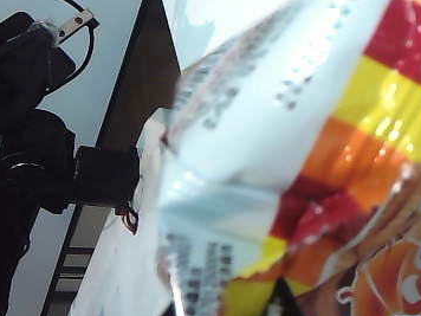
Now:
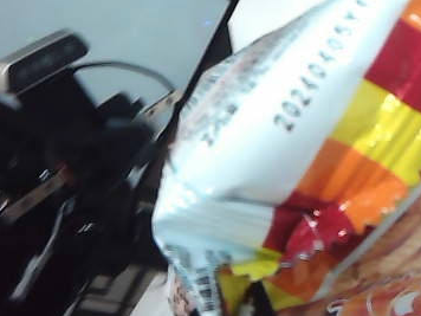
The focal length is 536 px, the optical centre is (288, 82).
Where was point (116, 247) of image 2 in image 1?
[52, 185]
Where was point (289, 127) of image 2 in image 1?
moved
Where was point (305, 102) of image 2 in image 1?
moved
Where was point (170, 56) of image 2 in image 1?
[107, 11]
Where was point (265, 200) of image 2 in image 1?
moved
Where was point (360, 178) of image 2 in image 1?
moved
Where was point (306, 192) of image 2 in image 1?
moved
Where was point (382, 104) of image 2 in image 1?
moved
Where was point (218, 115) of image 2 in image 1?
moved
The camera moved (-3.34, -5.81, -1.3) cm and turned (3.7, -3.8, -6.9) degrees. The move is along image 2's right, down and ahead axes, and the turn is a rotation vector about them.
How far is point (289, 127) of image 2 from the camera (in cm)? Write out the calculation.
In image 1: it moved, so can't triangulate
Depth ≈ 8.6 cm
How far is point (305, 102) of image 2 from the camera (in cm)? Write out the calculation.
In image 1: it moved, so can't triangulate
Depth ≈ 8.6 cm
